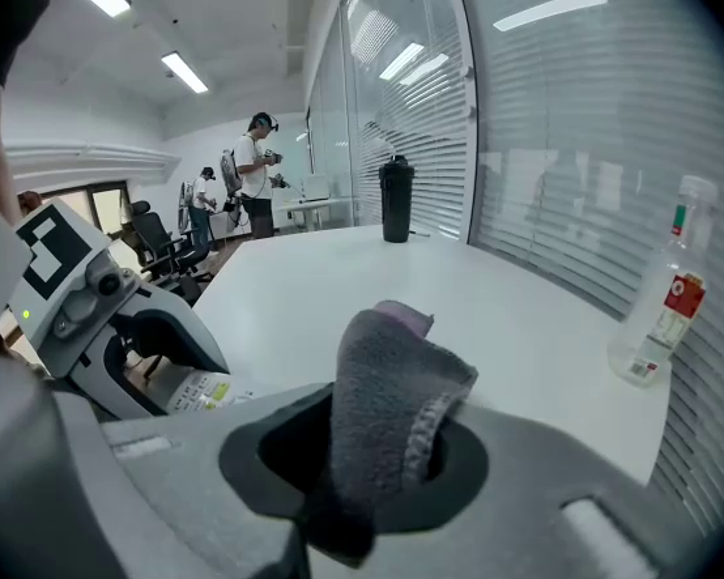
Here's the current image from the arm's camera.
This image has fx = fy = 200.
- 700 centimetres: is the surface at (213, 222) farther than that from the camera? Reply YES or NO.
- NO
